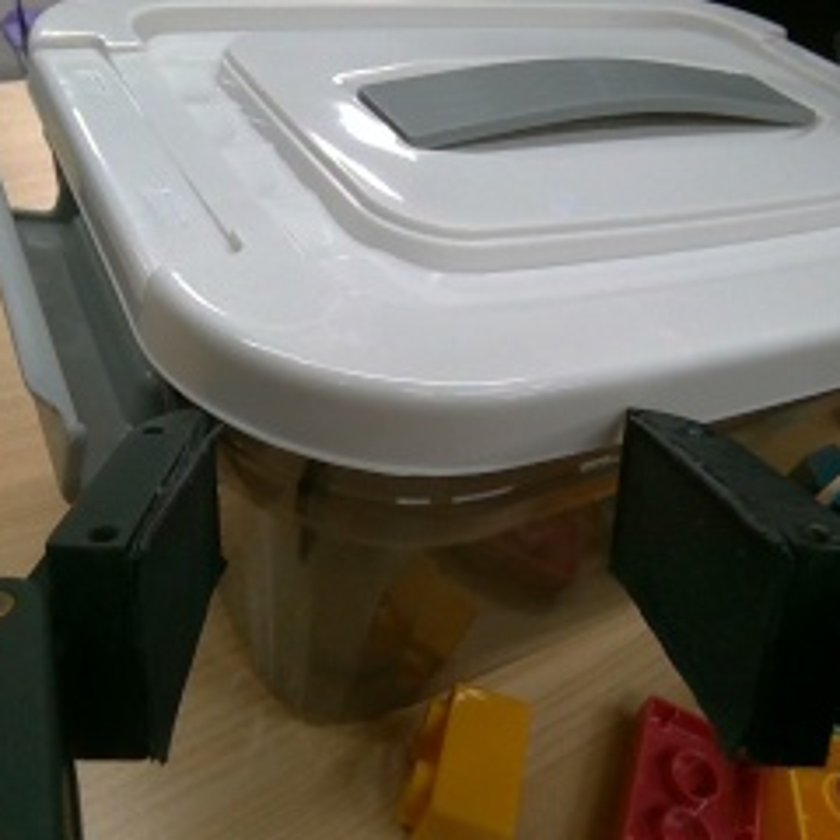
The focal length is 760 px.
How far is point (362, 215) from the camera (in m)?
0.130
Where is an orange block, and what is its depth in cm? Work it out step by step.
Position in the image: (470, 750)
Opposite edges: (414, 758), (521, 773)
Apparent span = √((521 - 414)² + (773 - 758)²) = 108 px
Actual span ≈ 2.5 cm
Depth = focal length × actual span / apparent span = 760 × 2.5 / 108 = 17.6 cm
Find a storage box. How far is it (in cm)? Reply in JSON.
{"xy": [463, 222], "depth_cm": 13.1}
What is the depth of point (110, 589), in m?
0.069
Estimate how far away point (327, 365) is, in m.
0.093
